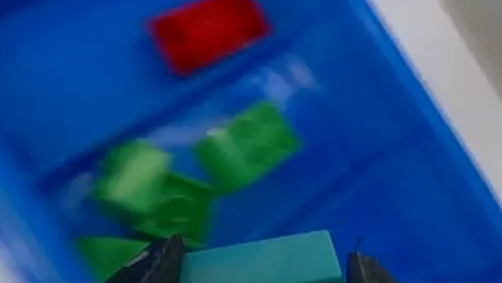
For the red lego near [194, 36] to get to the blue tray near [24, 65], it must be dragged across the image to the left.
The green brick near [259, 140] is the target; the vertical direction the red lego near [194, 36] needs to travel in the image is down.
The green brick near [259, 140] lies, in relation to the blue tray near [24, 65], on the right side of it in the image.
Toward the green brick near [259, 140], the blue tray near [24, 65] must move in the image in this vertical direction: down.
